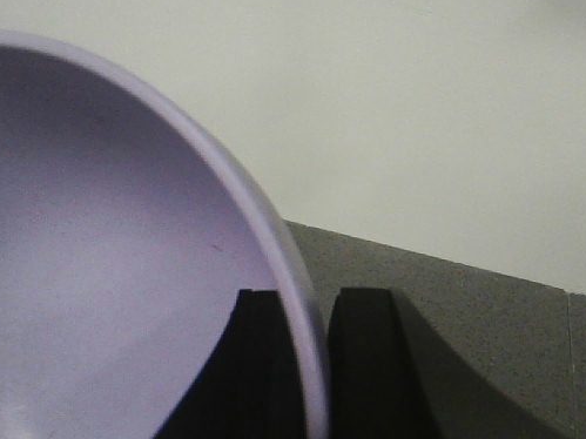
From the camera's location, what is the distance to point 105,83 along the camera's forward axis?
0.112 meters

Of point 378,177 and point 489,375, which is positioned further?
point 378,177

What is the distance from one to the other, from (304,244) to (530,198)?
235 millimetres

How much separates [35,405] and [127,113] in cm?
8.8

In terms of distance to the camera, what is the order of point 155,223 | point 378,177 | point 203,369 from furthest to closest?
point 378,177
point 155,223
point 203,369

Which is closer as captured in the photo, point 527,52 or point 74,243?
point 74,243

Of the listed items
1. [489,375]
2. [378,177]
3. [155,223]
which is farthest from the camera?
[378,177]

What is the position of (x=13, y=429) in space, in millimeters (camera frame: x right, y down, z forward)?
(-72, 54, 161)

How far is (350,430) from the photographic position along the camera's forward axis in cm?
7.9

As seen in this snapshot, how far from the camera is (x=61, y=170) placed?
14.4 cm

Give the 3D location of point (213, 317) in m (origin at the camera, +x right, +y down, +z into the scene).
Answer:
(-0.020, 0.024, 0.147)

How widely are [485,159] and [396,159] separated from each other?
3.45 inches

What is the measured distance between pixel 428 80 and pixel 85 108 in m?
0.460

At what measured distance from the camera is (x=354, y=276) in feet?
1.945

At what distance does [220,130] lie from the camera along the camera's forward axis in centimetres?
65.0

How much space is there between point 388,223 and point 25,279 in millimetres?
498

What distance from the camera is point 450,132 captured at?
0.554 meters

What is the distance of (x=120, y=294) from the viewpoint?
15.7 cm

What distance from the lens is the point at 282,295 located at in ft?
0.304

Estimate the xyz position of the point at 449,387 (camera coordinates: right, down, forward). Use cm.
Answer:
(2.1, 2.3, 8.0)

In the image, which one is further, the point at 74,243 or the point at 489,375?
the point at 489,375

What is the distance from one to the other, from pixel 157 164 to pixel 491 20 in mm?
444

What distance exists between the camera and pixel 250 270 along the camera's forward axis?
5.42 inches
